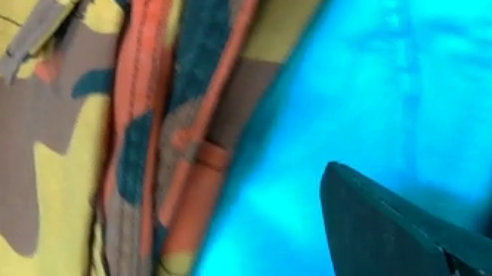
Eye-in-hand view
**Question:** As seen in the frame, on which horizontal side of the garment @ (68, 39) are the fingertips?
**Answer:** right

**Question:** Getting the garment @ (68, 39) to the teal cloth @ (438, 39) means moving it which way on screen, right or left?
**Answer:** right

